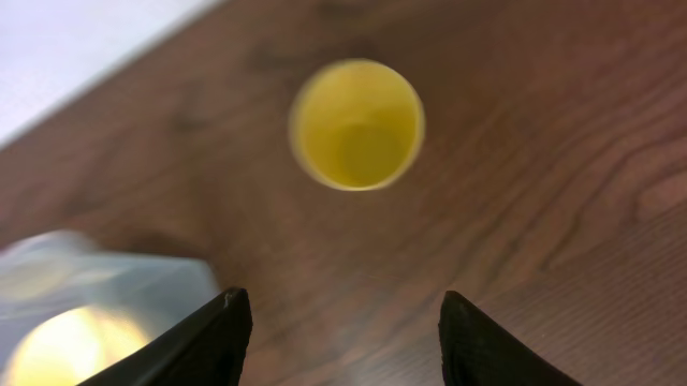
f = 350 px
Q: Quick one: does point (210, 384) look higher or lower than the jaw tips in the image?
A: Point (210, 384) is lower in the image.
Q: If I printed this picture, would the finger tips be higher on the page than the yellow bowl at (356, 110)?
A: No.
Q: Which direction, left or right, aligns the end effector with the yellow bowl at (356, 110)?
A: Right for the yellow bowl at (356, 110).
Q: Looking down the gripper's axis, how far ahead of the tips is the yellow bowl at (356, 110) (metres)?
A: The yellow bowl at (356, 110) is 0.189 metres ahead.
